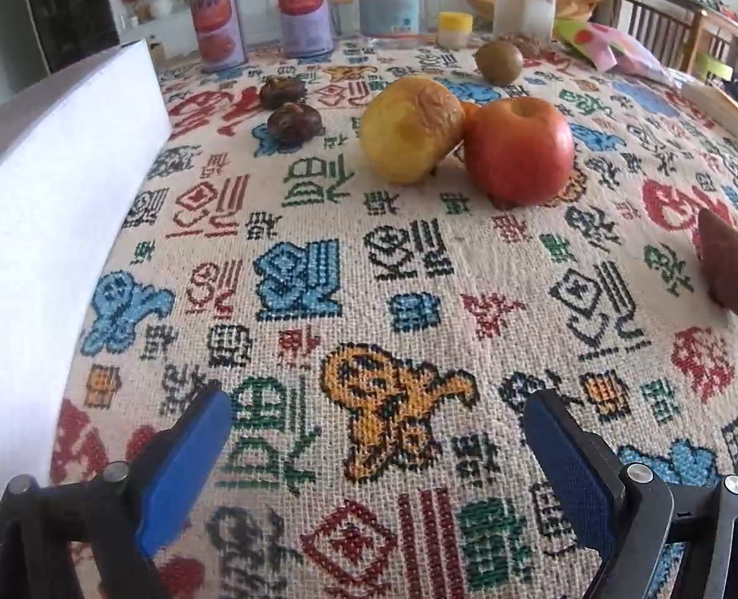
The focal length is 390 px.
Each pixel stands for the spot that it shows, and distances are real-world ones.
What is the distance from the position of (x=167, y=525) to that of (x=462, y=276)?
15.8 cm

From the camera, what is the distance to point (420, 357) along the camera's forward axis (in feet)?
0.512

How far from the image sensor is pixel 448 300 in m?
0.172

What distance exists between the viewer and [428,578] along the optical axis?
0.339 ft

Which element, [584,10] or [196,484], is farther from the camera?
[584,10]

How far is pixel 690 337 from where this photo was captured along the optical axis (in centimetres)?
14.9

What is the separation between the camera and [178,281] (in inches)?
7.43

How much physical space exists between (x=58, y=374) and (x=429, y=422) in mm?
180

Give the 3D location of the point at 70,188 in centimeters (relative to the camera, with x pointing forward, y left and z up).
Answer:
(16.1, 16.8, 6.0)

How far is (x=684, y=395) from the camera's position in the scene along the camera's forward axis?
5.17 inches

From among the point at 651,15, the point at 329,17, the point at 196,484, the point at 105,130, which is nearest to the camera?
the point at 196,484

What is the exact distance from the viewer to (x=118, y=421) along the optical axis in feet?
0.460

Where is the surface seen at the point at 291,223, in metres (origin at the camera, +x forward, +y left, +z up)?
(0.212, 0.044, 0.043)

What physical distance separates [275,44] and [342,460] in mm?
565

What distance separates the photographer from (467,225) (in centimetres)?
20.4

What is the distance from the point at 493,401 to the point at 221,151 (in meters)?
0.260

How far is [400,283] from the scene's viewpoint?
0.594ft

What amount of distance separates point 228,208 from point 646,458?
25.9 cm

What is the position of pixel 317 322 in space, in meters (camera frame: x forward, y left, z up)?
(0.170, 0.023, -0.010)

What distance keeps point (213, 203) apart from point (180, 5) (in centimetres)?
297.1

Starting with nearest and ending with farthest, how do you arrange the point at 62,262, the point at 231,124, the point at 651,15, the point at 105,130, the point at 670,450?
the point at 670,450 < the point at 62,262 < the point at 105,130 < the point at 231,124 < the point at 651,15

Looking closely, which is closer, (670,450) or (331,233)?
(670,450)
